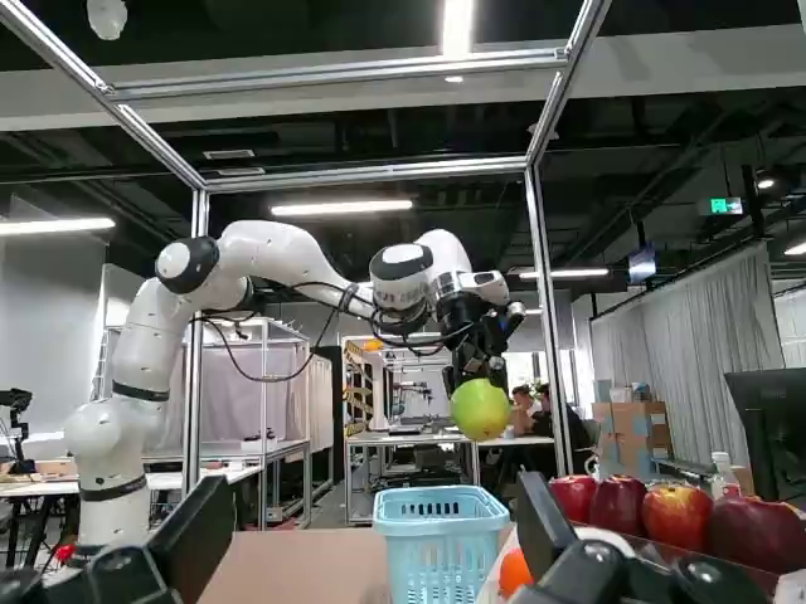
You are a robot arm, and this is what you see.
1. To pass between the fruit at (675, 510) and the green apple without going around either, which side of the fruit at (675, 510) should the fingers skim past, right or left?
Left
2. Trimming the picture from its right side, which would disappear sooner: the fruit at (675, 510) or the green apple?
The fruit
